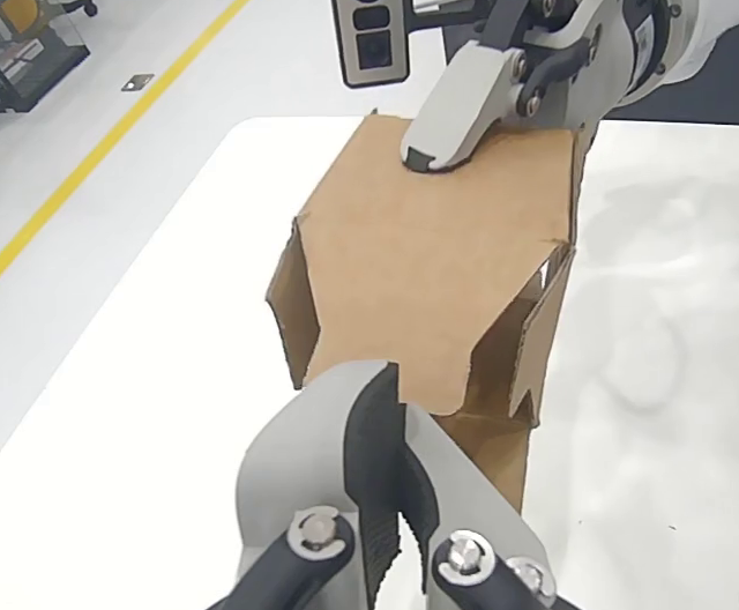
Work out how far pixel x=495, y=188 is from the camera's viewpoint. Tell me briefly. Maybe 18 centimetres.
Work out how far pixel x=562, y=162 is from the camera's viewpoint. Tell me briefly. Maybe 19 centimetres.
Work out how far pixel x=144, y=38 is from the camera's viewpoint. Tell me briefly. Maybe 281 centimetres.
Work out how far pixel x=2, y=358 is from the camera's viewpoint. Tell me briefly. Maybe 160 centimetres.
